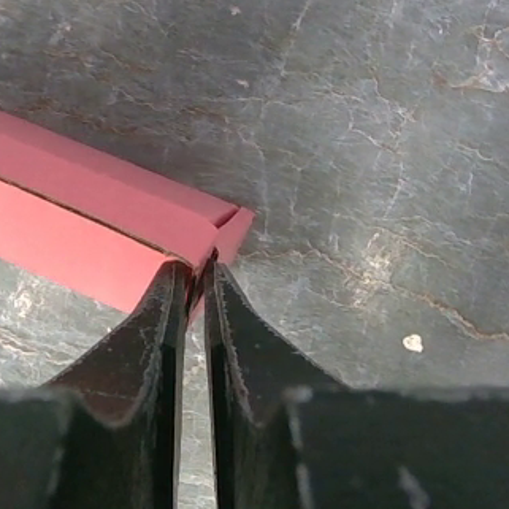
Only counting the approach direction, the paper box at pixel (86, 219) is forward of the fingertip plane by 0.012 m.
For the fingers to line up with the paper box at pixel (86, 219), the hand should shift 0.026 m to the left.
